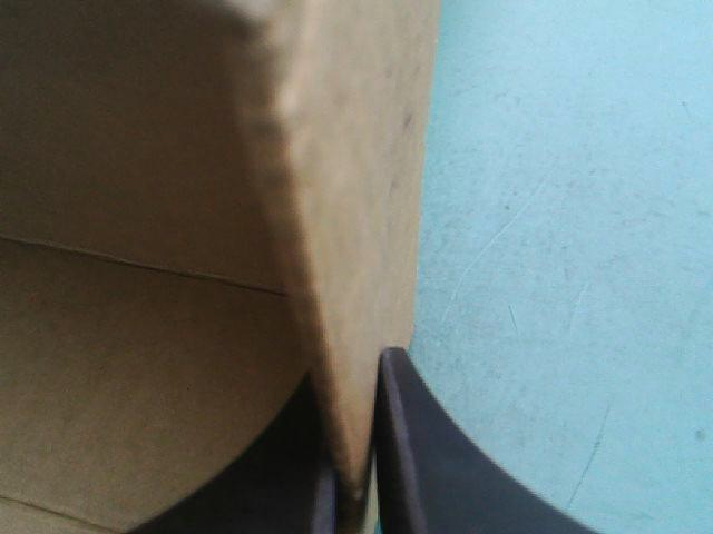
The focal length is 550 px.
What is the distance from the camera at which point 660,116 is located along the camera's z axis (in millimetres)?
288

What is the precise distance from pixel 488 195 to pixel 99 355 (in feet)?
0.601

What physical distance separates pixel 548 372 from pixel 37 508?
0.193 meters

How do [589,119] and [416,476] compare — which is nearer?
[416,476]

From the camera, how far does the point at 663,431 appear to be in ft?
0.678

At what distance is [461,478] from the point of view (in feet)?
0.235

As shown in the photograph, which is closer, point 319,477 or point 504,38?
point 319,477

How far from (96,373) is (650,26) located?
34.3 centimetres

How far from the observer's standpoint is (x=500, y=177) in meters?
0.271

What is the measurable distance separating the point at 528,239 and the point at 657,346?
6.7 cm

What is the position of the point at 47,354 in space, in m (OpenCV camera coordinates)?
(-0.119, 0.044, 0.216)

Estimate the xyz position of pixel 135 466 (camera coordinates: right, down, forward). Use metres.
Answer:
(-0.077, 0.079, 0.194)

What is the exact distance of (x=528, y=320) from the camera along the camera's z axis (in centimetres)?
23.1

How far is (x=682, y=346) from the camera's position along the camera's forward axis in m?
0.224

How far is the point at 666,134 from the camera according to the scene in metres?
0.282

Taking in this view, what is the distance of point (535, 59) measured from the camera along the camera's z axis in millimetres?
314
